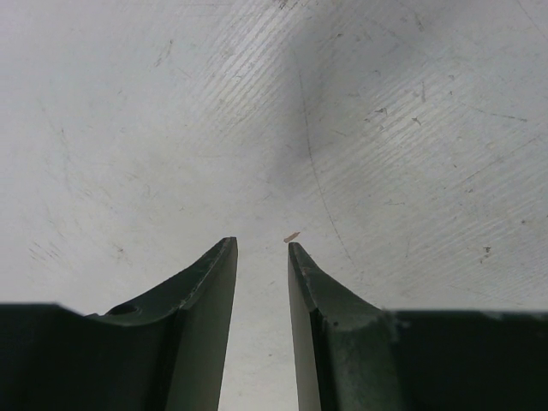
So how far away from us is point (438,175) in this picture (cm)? 17.4 cm
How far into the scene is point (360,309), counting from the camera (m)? 0.076 m
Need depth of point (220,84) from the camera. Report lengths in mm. 166 mm
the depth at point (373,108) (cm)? 16.1 cm
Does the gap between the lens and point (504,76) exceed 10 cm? Yes
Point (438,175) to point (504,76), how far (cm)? 5.1 cm
